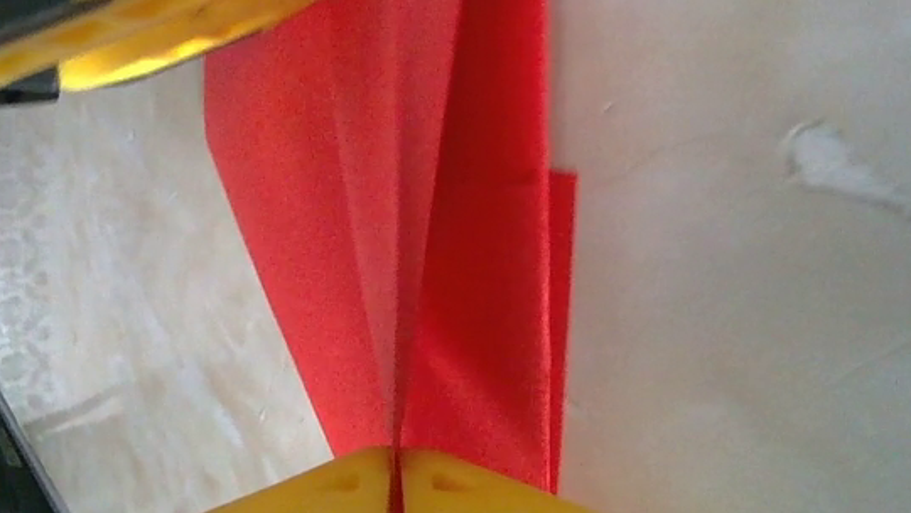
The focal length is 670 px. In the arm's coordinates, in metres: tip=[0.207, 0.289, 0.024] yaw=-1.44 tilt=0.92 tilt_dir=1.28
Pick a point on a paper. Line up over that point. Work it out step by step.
Paper: at (427, 240)
Going straight down, the gripper lands at: (463, 452)
Gap right in the image ≈ -0.007 m
Gap up in the image ≈ 0.032 m
Image right, in the arm's axes = (cos(yaw), sin(yaw)) = (cos(-1.44), sin(-1.44)) = (0.130, -0.991)
Image up, in the arm's axes = (-sin(yaw), cos(yaw)) = (0.991, 0.130)
Move = gap right × image right + gap up × image up = -0.007 × (0.130, -0.991) + 0.032 × (0.991, 0.130) = (0.031, 0.011) m
Target = tip + move = (0.207, 0.289) + (0.031, 0.011) = (0.238, 0.300) m
Length of the move = √(0.031² + 0.011²) = 0.033 m
Already lined up (within 0.02 m)? 0.033 ≥ 0.02, so no
